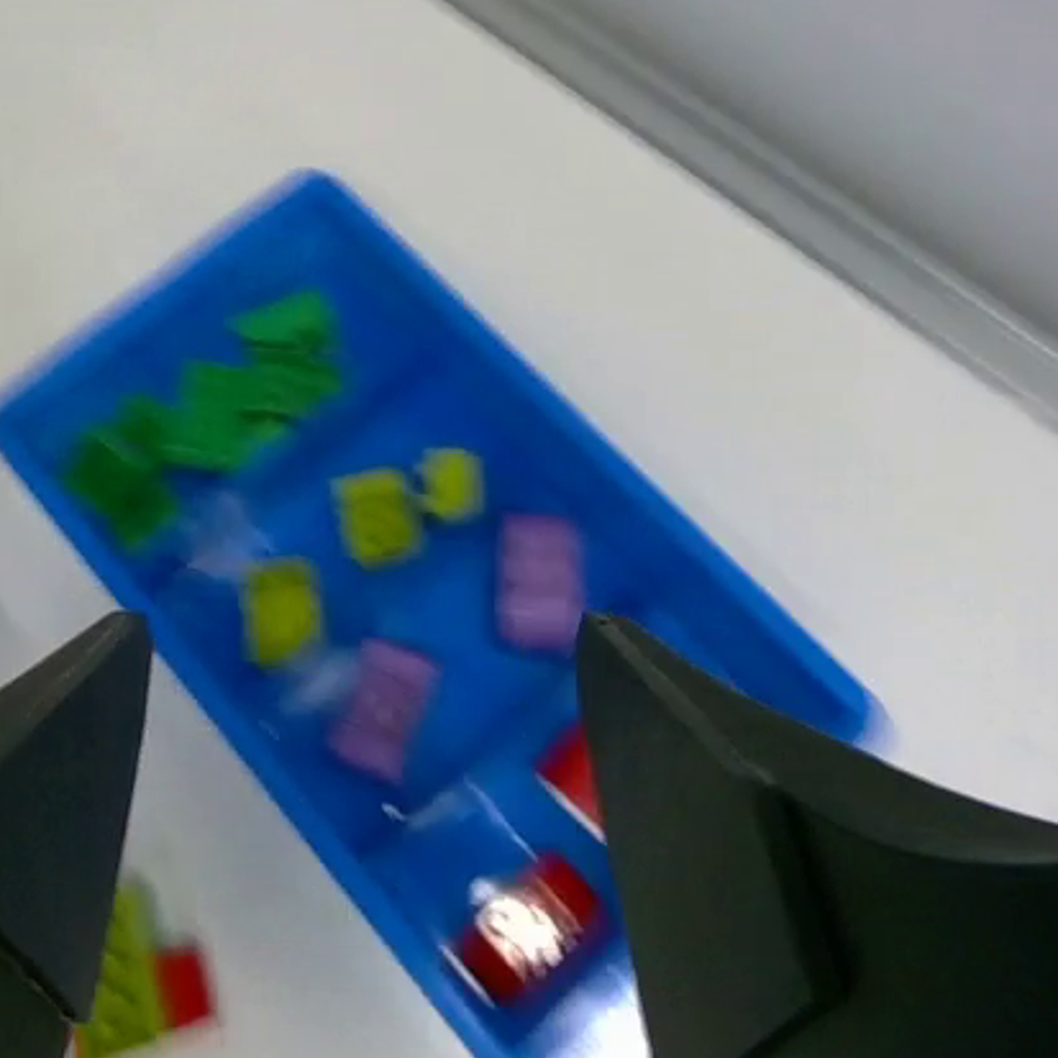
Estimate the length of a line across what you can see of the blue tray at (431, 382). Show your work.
Real span ≈ 19.2 cm
Edge pixels: (242, 754), (611, 452)
Apparent span = √((611 − 242)² + (754 − 452)²) = 477 px
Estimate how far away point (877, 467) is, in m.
0.50
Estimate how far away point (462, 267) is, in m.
0.55
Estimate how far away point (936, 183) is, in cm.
51.1
